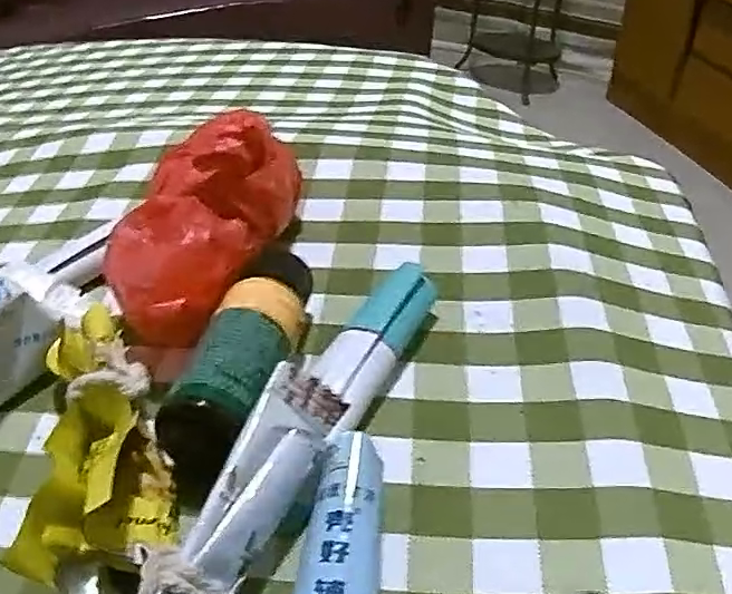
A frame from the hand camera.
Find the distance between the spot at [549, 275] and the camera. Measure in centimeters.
21.1 centimeters.
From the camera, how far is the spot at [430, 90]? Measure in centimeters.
41.4 centimeters.
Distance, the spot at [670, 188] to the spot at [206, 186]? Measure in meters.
0.202 meters.
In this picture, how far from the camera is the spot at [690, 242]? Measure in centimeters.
24.6 centimeters.
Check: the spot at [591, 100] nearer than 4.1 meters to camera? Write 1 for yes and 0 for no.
1
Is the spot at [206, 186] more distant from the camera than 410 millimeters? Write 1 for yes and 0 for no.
0
